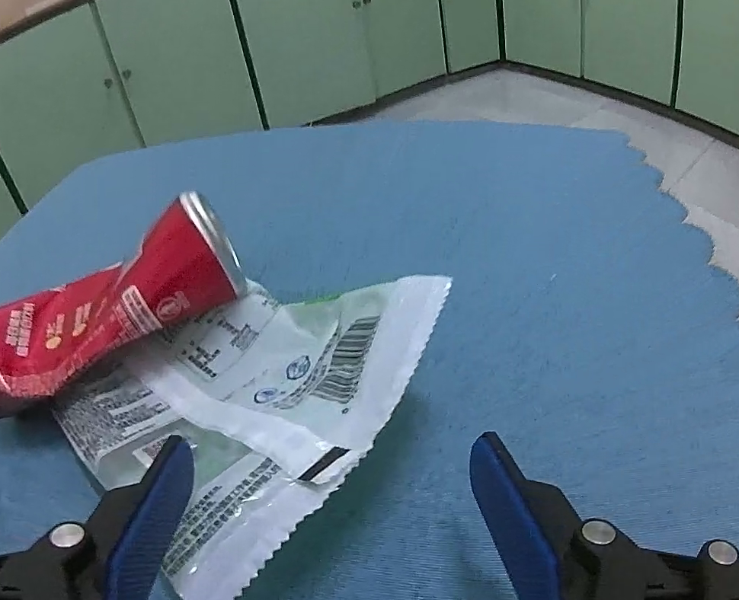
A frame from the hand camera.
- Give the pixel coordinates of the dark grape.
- not in frame
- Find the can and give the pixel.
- (103, 323)
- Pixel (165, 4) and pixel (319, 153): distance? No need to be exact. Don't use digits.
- forty-nine inches
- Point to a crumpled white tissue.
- crumpled white tissue not found
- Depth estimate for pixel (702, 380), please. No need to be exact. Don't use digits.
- six inches
